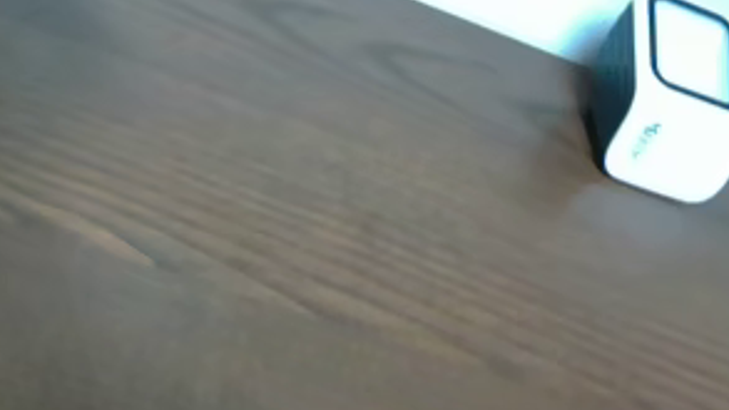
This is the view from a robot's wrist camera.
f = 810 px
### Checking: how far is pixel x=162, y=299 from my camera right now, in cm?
Around 32.9 centimetres.

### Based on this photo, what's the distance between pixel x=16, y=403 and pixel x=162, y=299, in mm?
Best guess: 76 millimetres.

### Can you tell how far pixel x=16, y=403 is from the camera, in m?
Its depth is about 0.271 metres.

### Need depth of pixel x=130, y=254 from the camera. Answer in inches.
I'd say 13.4 inches.

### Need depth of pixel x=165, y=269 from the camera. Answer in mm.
Approximately 342 millimetres.

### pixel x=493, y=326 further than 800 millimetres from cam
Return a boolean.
False

